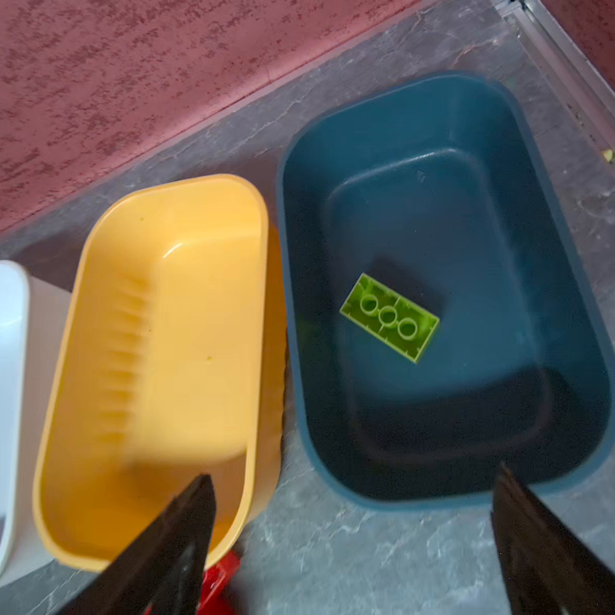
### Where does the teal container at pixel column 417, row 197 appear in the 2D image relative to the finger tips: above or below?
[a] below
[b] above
b

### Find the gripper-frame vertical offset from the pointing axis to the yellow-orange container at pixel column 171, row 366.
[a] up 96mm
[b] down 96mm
b

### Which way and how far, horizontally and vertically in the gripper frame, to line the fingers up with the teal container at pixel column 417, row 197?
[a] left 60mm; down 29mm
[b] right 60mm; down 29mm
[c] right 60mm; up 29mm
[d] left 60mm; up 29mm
c

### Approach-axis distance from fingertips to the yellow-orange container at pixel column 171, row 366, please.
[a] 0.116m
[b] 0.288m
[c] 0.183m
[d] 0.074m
c

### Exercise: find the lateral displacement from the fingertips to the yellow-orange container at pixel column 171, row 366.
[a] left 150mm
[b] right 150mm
a

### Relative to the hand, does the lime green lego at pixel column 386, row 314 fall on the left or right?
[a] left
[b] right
b

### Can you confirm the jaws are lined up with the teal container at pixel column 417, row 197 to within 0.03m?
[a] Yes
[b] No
b

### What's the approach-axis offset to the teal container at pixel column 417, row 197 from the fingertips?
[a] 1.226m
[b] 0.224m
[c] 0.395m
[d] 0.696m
b

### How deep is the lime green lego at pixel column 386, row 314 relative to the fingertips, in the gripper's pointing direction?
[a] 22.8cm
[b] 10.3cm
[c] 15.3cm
c

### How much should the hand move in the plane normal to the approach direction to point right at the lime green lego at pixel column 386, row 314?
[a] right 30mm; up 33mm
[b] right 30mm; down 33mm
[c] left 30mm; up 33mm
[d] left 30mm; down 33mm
b

